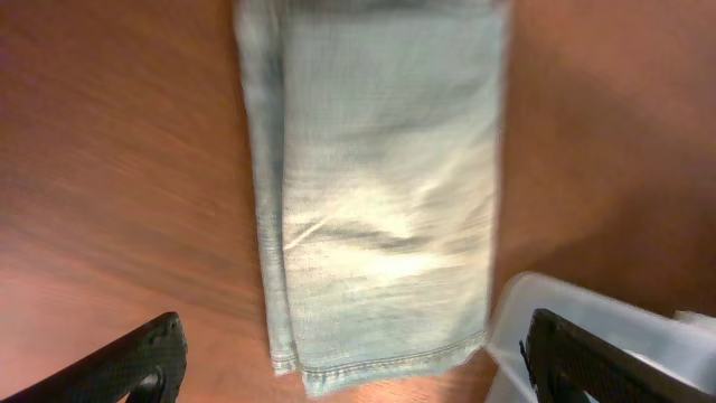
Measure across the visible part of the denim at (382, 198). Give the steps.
Actual span ~ 17.3 cm
Edges: (255, 198), (497, 198)
Apparent span = 497 - 255 = 242 px
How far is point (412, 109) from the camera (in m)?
0.232
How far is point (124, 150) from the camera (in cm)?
21.1
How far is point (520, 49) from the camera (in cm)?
26.8
